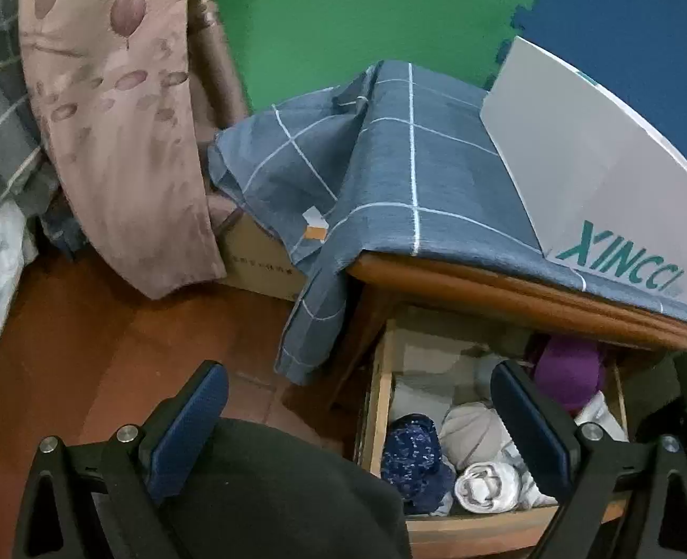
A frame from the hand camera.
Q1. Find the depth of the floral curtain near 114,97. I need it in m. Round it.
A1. Estimated at 0.34 meters.

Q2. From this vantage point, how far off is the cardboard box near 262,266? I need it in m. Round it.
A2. Approximately 0.61 meters.

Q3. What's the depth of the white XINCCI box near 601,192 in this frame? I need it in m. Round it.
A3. About 0.14 meters from the camera.

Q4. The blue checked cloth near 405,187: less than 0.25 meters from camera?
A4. yes

